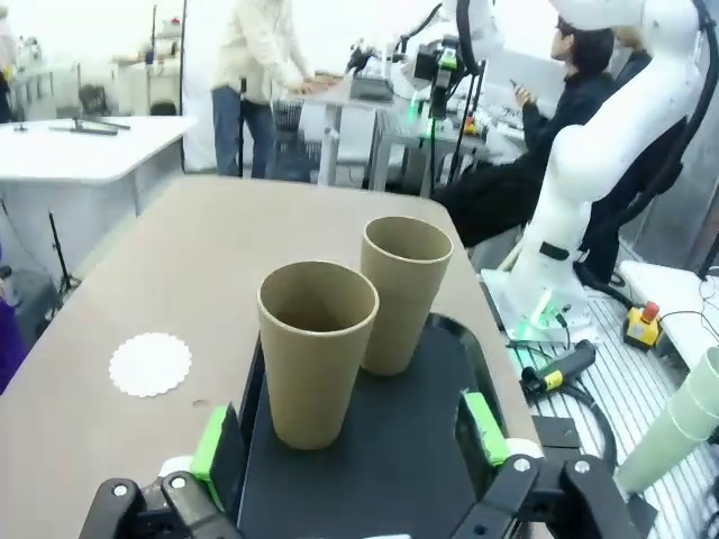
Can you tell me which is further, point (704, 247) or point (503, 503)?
point (704, 247)

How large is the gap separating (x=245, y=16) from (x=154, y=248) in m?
1.598

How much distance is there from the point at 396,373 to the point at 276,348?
20.5 centimetres

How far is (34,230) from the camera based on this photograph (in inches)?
84.43

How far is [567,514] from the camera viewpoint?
0.084m

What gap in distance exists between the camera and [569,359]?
25.29 inches

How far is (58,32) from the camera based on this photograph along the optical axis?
3244mm

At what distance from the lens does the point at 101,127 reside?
113.1 cm

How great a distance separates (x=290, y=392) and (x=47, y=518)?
256mm

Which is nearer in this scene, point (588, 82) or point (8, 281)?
point (8, 281)

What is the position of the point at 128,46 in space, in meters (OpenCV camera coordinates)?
(-2.437, -2.429, 3.383)

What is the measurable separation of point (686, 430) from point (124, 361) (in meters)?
0.693

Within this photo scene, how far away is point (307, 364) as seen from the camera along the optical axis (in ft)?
0.872

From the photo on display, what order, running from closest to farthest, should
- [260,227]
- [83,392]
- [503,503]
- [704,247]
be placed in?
[503,503]
[83,392]
[260,227]
[704,247]

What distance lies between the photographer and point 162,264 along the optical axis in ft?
1.818

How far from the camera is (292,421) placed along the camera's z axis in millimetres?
317

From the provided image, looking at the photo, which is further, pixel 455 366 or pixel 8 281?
pixel 8 281

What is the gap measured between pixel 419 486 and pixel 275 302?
0.679ft

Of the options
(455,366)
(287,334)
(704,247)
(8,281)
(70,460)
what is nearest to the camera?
(287,334)

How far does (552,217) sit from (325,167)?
1543mm

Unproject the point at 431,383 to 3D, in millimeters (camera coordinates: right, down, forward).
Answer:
(84, 122, 437)

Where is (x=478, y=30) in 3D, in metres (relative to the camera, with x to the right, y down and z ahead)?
(0.233, -0.467, 0.662)

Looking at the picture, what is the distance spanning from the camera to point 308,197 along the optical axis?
2.636ft
